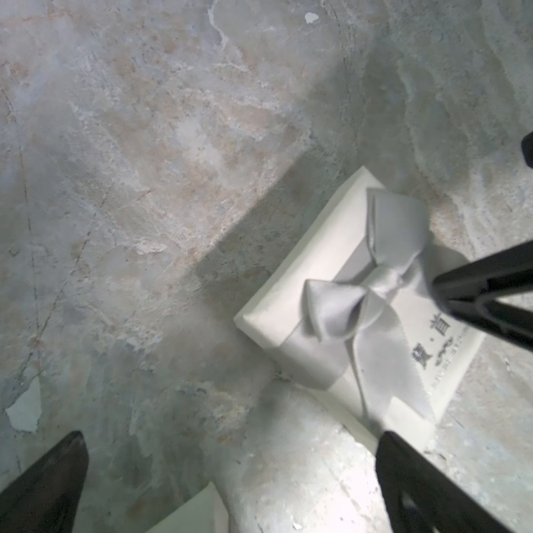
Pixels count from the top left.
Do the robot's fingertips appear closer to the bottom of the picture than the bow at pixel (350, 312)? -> Yes.
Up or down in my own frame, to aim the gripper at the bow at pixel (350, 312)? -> Shift up.
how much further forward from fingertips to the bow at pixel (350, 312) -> 0.6in in the pointing direction.
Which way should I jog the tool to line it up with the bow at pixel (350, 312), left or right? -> My answer: right.
